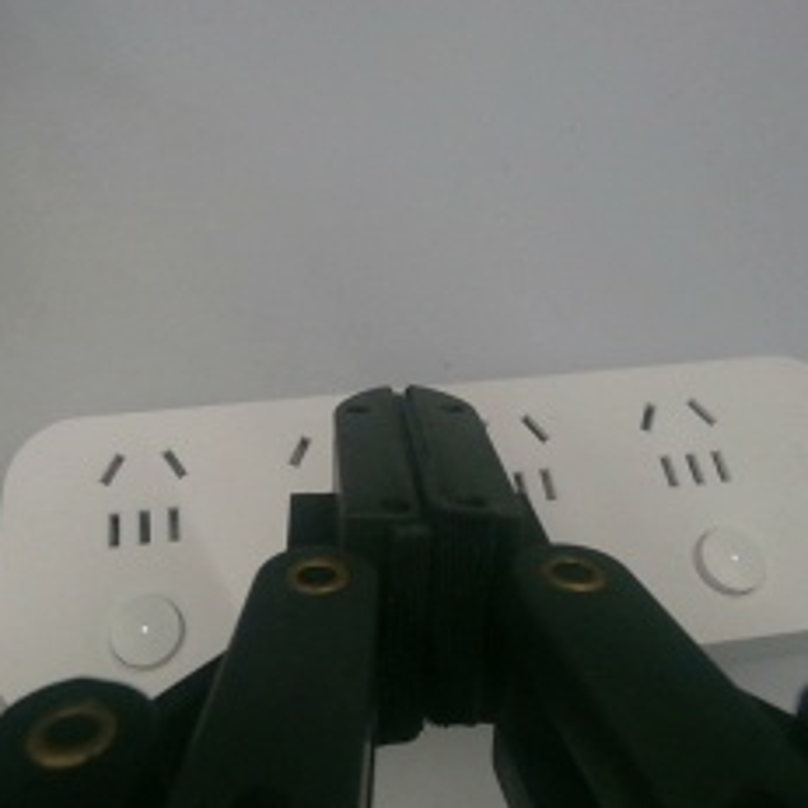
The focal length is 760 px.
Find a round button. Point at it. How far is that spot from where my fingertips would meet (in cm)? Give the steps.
Where the fingertips would meet: pixel (377, 446), depth ≈ 11.2 cm
Round button: pixel (145, 631), depth ≈ 15.4 cm
Ahead = object depth - fingertip depth = 15.4 - 11.2 = 4.2 cm
Right of the fingertips ≈ -4.4 cm
Down from the fingertips ≈ 4.0 cm
Straight-line distance = √(ahead² + right² + down²) = √(4.2² + (-4.4)² + 4.0²) = 7.3 cm
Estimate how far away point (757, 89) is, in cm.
29.0
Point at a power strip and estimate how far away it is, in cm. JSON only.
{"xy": [697, 466], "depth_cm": 17.8}
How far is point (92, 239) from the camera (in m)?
0.242
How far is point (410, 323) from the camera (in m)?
0.233
